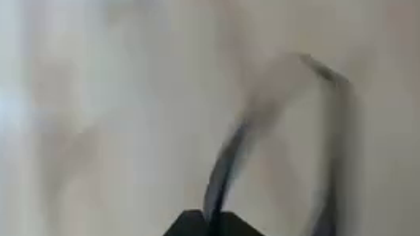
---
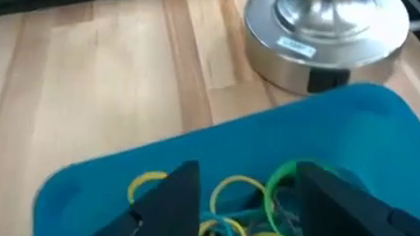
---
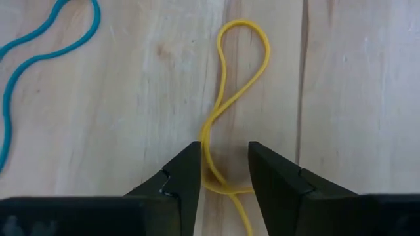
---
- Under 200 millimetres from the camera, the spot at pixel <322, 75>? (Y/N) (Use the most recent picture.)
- Y
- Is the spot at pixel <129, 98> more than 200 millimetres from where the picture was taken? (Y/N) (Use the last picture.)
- N
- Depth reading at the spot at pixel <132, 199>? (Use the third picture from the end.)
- 241 millimetres
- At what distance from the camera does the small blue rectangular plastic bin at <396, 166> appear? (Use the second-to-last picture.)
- 199 millimetres
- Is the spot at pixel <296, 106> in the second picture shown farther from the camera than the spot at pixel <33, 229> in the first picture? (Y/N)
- N
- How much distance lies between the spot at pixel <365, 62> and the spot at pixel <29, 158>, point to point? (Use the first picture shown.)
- 244 millimetres
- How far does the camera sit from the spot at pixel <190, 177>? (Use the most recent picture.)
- 72 millimetres
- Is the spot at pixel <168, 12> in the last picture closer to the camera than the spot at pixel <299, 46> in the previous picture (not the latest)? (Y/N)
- Y
